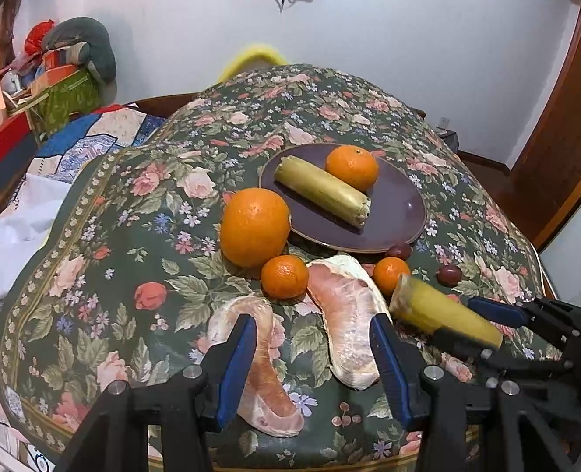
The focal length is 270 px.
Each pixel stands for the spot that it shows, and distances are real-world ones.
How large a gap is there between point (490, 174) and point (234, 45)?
83.22 inches

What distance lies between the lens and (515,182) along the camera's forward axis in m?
1.65

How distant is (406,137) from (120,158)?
1.710 feet

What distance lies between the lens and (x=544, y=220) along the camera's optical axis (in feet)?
4.43

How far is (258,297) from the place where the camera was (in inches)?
8.11

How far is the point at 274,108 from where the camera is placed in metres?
0.49

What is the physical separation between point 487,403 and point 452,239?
26.7cm

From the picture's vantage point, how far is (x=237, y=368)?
0.284 feet

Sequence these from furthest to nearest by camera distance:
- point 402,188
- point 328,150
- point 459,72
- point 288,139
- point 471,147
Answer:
1. point 471,147
2. point 459,72
3. point 288,139
4. point 328,150
5. point 402,188

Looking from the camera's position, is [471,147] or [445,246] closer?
[445,246]

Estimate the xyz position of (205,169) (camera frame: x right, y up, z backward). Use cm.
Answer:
(-10.2, 8.0, -30.6)

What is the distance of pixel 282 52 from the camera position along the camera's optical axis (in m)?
1.24

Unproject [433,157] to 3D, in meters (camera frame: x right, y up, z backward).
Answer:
(0.272, 0.156, -0.452)

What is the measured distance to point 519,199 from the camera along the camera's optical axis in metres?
1.59

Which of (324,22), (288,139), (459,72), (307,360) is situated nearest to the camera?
(307,360)

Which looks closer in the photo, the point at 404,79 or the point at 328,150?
the point at 328,150

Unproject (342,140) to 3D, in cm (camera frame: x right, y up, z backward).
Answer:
(8.7, 16.6, -43.8)

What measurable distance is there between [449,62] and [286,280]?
71.67 inches

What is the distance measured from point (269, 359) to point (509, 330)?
0.813ft

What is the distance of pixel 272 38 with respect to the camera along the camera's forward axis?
3.839 ft

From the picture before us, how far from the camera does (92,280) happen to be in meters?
0.19

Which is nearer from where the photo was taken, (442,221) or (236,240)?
(236,240)

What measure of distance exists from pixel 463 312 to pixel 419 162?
1.079 feet
